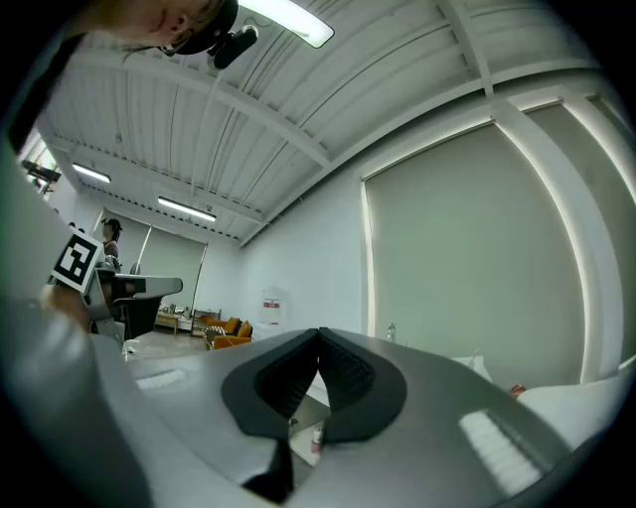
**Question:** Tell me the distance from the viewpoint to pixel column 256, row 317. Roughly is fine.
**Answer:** 2.4 m.

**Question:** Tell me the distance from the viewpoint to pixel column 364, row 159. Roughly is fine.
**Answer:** 1.5 m.

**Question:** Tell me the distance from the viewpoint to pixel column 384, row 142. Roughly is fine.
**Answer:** 1.3 m.

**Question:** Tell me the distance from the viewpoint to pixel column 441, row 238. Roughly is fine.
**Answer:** 0.9 m.

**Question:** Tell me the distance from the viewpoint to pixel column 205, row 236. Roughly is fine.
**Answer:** 3.7 m.

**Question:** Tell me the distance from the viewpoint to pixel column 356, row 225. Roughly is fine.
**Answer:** 1.3 m.

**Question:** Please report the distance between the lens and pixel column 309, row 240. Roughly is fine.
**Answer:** 1.8 m.

